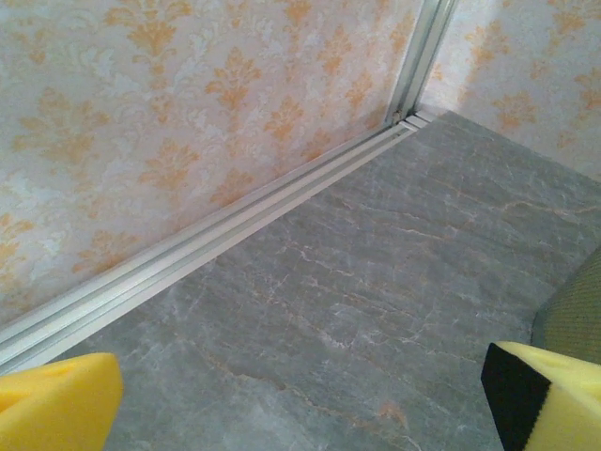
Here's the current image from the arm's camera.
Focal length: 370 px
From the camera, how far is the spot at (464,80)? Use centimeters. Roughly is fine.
52 centimeters.
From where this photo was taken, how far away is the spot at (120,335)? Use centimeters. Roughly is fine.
25 centimeters.
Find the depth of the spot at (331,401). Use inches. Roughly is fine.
9 inches.
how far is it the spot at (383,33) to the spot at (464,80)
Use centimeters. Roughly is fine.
15 centimeters.
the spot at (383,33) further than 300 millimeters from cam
Yes.
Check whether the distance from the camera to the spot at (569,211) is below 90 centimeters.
Yes.
